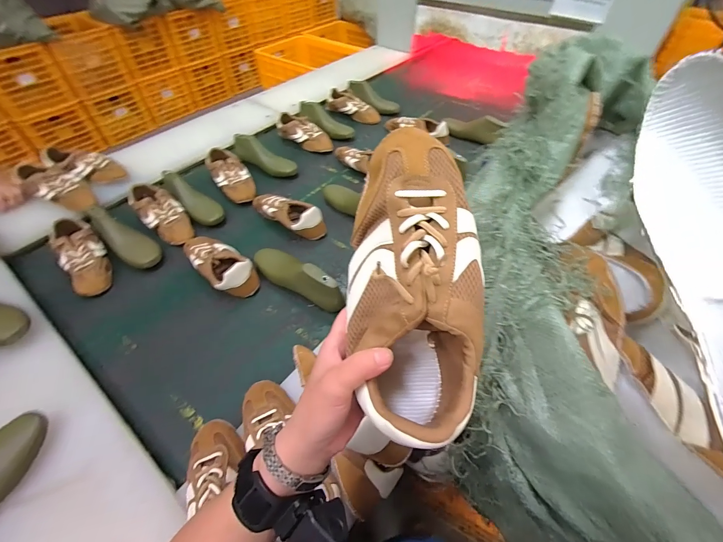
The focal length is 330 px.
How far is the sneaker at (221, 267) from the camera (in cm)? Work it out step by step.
Opposite edges: (186, 242), (256, 292)
Physical size across the line of sight ≈ 22.1 cm
Size in pixels = sqrt((256 - 186)^2 + (292 - 242)^2) = 86 px
Distance from the camera = focal length * physical size / size in pixels = 330 * 22.1 / 86 = 84.8 cm
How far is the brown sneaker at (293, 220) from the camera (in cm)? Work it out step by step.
Opposite edges: (254, 198), (326, 233)
Physical size across the line of sight ≈ 23.6 cm
Size in pixels = sqrt((326 - 254)^2 + (233 - 198)^2) = 80 px
Distance from the camera = focal length * physical size / size in pixels = 330 * 23.6 / 80 = 97.4 cm
